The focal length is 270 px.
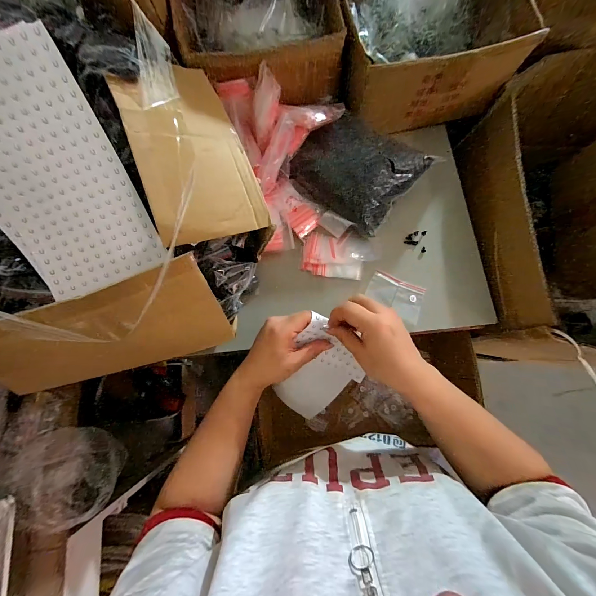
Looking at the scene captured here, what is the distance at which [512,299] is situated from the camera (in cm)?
39.2

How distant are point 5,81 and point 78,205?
0.113m

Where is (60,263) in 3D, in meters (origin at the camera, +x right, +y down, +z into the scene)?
(-0.257, -0.037, 0.293)

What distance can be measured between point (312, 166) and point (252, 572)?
1.517 ft

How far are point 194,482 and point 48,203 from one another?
1.149ft

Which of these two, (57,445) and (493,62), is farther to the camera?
(57,445)

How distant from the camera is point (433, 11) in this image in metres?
0.438

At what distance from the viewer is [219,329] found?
1.107ft

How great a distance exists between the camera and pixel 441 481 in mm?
293

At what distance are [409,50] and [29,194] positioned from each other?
0.572 meters

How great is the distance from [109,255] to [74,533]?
18.72 inches

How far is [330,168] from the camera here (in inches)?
15.57

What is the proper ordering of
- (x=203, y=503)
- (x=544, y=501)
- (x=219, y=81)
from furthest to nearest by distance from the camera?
(x=219, y=81), (x=203, y=503), (x=544, y=501)

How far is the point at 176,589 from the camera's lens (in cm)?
21.5

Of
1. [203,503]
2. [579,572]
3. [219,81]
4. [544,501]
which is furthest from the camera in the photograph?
[219,81]

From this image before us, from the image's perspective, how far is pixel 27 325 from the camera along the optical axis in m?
0.287

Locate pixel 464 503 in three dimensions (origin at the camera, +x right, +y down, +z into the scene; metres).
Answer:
(0.162, 0.200, 0.263)

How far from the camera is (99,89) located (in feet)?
0.888

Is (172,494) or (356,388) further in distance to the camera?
(356,388)

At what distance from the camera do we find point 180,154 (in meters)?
0.287

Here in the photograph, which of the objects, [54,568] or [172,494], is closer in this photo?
[172,494]

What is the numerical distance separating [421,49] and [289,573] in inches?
27.42

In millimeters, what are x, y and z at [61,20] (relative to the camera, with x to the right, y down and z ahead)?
(-224, -264, 257)
